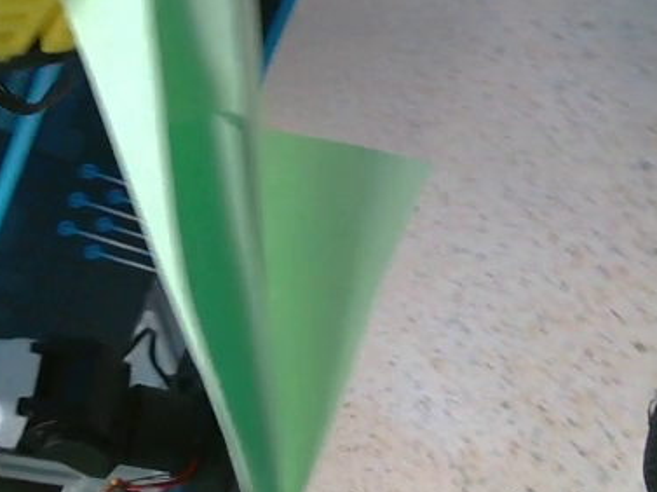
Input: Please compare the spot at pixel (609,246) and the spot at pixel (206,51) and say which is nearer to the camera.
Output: The spot at pixel (206,51).
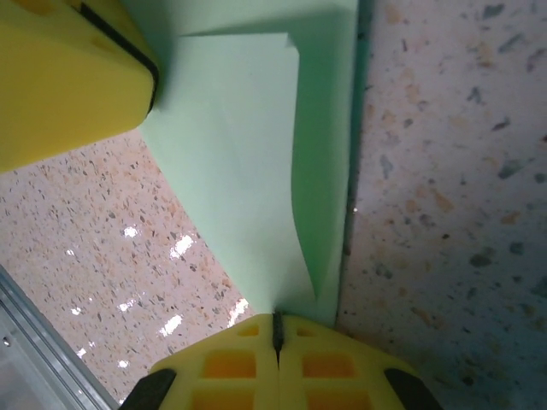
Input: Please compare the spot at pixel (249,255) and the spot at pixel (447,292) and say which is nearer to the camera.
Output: The spot at pixel (447,292).
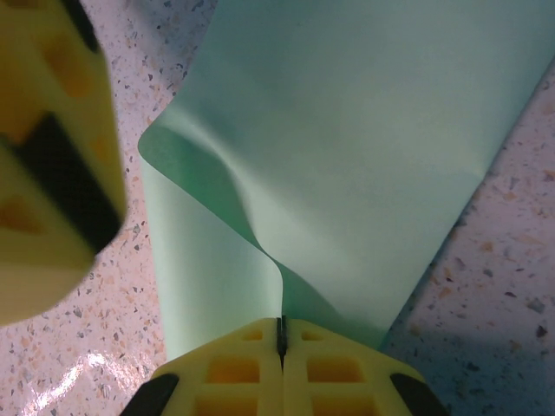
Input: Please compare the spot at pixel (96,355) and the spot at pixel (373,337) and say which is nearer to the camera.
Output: The spot at pixel (373,337).
